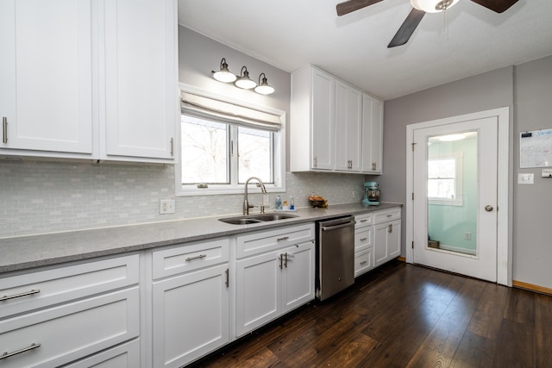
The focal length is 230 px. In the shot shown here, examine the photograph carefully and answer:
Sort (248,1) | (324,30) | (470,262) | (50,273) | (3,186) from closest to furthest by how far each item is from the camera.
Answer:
(50,273)
(3,186)
(248,1)
(324,30)
(470,262)

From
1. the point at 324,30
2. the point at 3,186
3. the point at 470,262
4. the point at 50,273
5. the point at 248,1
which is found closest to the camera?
the point at 50,273

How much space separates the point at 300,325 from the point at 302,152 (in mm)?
1751

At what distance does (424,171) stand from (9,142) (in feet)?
13.4

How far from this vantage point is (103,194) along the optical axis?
160cm

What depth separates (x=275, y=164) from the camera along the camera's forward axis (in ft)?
9.18

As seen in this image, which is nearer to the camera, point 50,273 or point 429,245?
point 50,273

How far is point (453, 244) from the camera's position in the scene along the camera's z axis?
309cm

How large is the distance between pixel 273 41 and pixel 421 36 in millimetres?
1379

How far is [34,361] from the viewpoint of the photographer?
99 cm

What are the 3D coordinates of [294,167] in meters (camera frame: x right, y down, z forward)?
(0.23, -0.20, 2.81)

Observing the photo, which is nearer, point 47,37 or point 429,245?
point 47,37

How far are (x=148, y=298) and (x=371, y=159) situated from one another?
10.8 ft

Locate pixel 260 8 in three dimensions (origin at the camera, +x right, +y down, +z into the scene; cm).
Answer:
(-12, -137, 179)

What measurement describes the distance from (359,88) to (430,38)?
116 centimetres

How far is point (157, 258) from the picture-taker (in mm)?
1299

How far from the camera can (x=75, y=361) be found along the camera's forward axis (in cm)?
108

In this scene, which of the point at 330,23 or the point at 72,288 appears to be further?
the point at 330,23

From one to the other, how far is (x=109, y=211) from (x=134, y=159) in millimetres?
470

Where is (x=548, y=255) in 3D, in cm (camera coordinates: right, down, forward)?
(292, 77, 245)

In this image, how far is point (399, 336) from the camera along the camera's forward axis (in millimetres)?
1804

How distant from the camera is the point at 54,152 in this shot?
4.01 feet

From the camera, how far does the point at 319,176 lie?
3219mm
